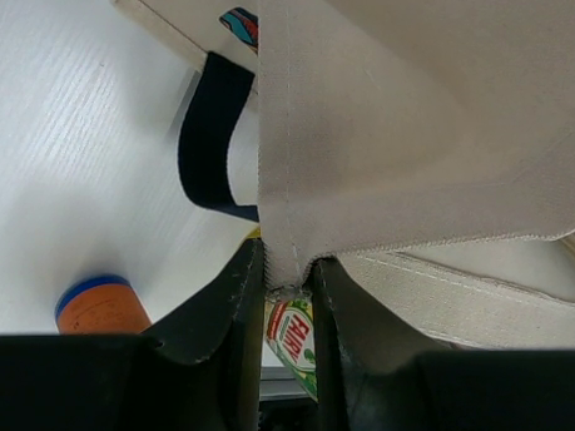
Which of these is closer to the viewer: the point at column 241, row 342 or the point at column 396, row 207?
point at column 241, row 342
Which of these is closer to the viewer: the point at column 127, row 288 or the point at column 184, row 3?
point at column 184, row 3
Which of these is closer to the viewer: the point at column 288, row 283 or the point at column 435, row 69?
point at column 288, row 283
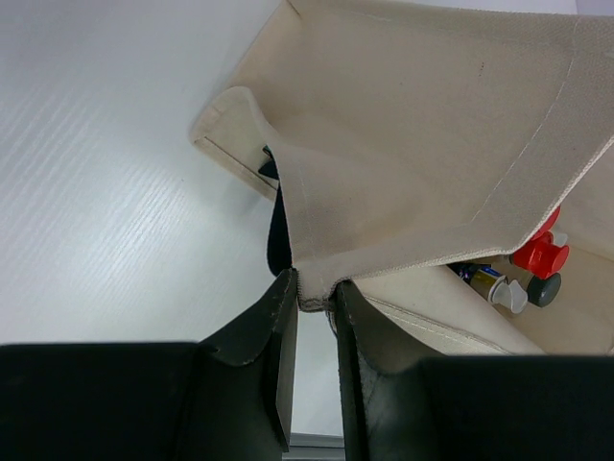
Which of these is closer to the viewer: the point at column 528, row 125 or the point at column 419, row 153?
point at column 528, row 125
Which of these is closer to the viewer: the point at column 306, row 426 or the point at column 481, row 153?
point at column 481, row 153
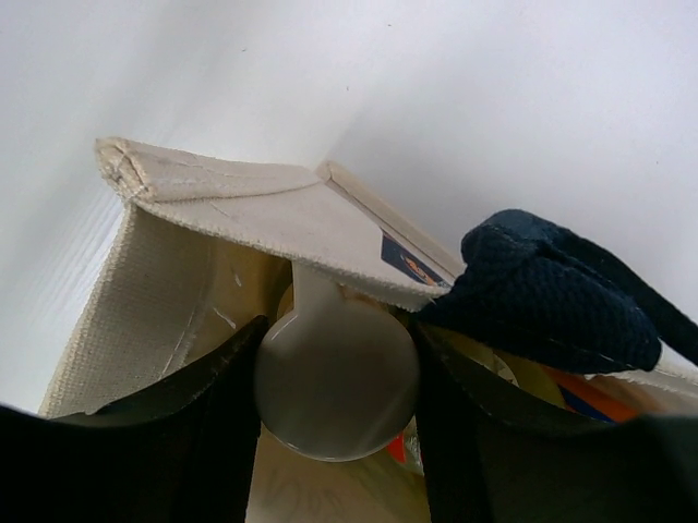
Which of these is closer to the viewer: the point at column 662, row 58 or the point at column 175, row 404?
point at column 175, row 404
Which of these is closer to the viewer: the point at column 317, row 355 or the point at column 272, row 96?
point at column 317, row 355
